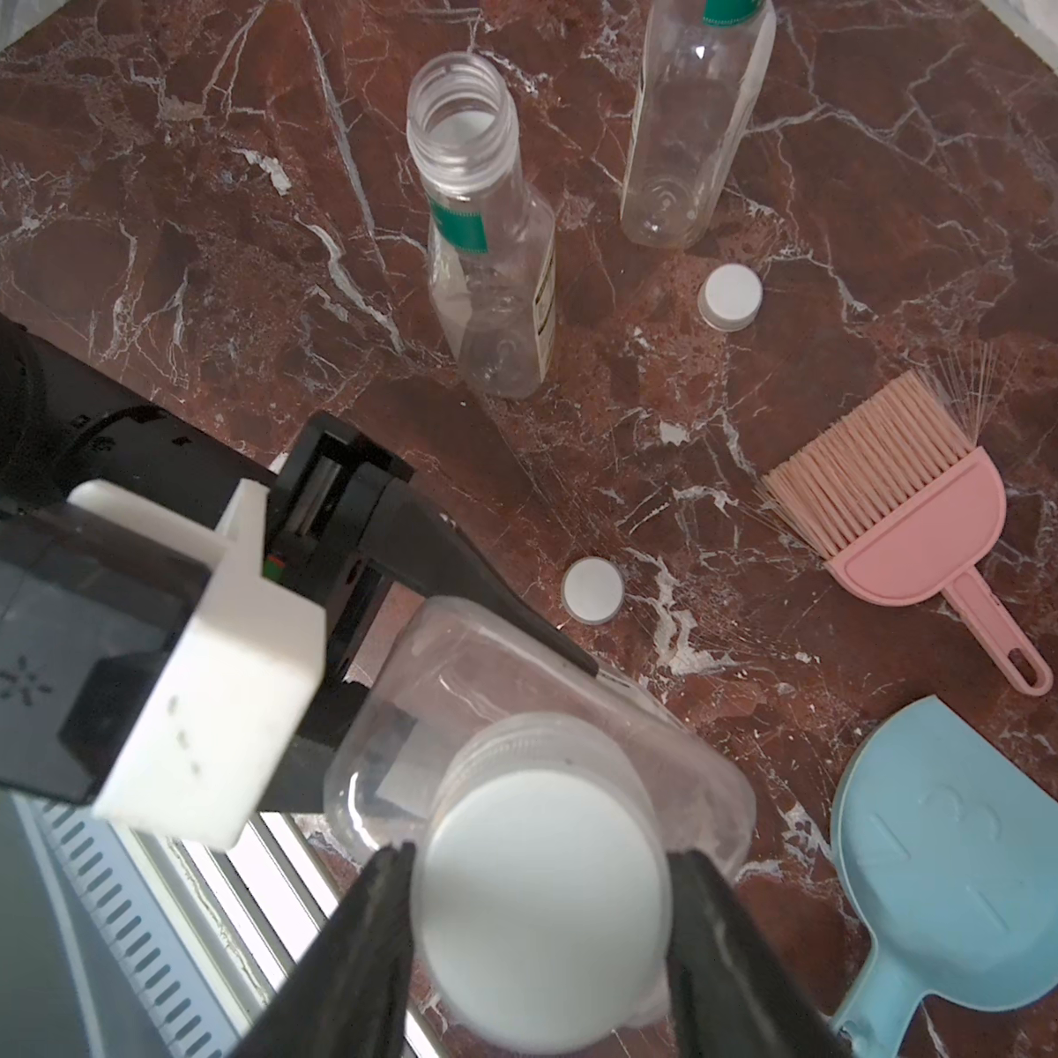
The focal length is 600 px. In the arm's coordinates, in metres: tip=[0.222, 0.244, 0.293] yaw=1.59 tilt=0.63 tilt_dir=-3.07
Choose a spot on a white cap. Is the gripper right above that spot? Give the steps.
White cap: at (733, 284)
Spot straight below the gripper: (539, 873)
Offset right in the picture ≈ 0.119 m
Offset up in the picture ≈ 0.257 m
Picture right, in the arm's axes = (cos(yaw), sin(yaw)) = (cos(1.59), sin(1.59)) = (-0.019, 1.000)
Picture up, in the arm's axes = (-sin(yaw), cos(yaw)) = (-1.000, -0.019)
Move = offset right · picture right + offset up · picture up = 0.119 · (-0.019, 1.000) + 0.257 · (-1.000, -0.019) = (-0.259, 0.114) m
Target = tip + move = (0.222, 0.244) + (-0.259, 0.114) = (-0.037, 0.358) m
Distance to move = √((-0.259)² + 0.114²) = 0.283 m
Lined up (within 0.02 m)? 0.283 ≥ 0.02, so no
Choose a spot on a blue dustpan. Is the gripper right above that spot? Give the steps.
Blue dustpan: at (969, 865)
Spot straight below the gripper: (539, 873)
Offset right in the picture ≈ 0.246 m
Offset up in the picture ≈ -0.086 m
Picture right, in the arm's axes = (cos(yaw), sin(yaw)) = (cos(1.59), sin(1.59)) = (-0.019, 1.000)
Picture up, in the arm's axes = (-sin(yaw), cos(yaw)) = (-1.000, -0.019)
Move = offset right · picture right + offset up · picture up = 0.246 · (-0.019, 1.000) + (-0.086) · (-1.000, -0.019) = (0.081, 0.248) m
Target = tip + move = (0.222, 0.244) + (0.081, 0.248) = (0.303, 0.492) m
Distance to move = √(0.081² + 0.248²) = 0.261 m
Lined up (within 0.02 m)? 0.261 ≥ 0.02, so no
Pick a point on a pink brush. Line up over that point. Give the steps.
Pink brush: at (892, 494)
Spot straight below the gripper: (539, 873)
Offset right in the picture ≈ 0.214 m
Offset up in the picture ≈ 0.123 m
Picture right, in the arm's axes = (cos(yaw), sin(yaw)) = (cos(1.59), sin(1.59)) = (-0.019, 1.000)
Picture up, in the arm's axes = (-sin(yaw), cos(yaw)) = (-1.000, -0.019)
Move = offset right · picture right + offset up · picture up = 0.214 · (-0.019, 1.000) + 0.123 · (-1.000, -0.019) = (-0.127, 0.212) m
Target = tip + move = (0.222, 0.244) + (-0.127, 0.212) = (0.095, 0.456) m
Distance to move = √((-0.127)² + 0.212²) = 0.247 m
Already lined up (within 0.02 m)? 0.247 ≥ 0.02, so no
